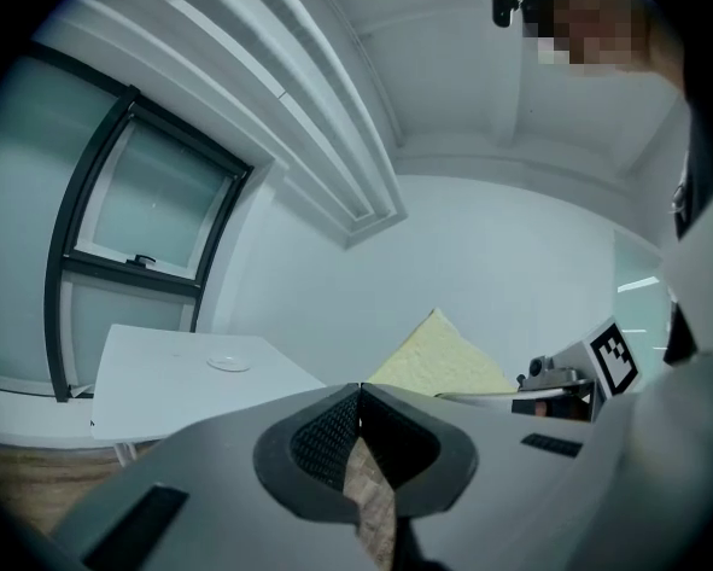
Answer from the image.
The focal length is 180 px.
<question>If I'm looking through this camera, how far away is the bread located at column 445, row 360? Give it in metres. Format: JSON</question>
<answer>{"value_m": 0.135}</answer>
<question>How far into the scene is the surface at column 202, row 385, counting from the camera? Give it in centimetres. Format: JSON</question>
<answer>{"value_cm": 41.7}</answer>
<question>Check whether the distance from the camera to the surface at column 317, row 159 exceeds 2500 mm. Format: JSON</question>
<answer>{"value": false}</answer>
